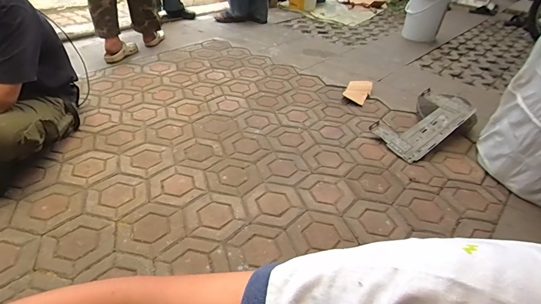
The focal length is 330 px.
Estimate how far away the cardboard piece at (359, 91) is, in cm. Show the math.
Edge pixels: (369, 81), (356, 103)
Actual span ≈ 14.4 cm
Apparent span = √((369 - 356)² + (103 - 81)²) = 26 px
Depth = focal length × actual span / apparent span = 330 × 14.4 / 26 = 182.8 cm
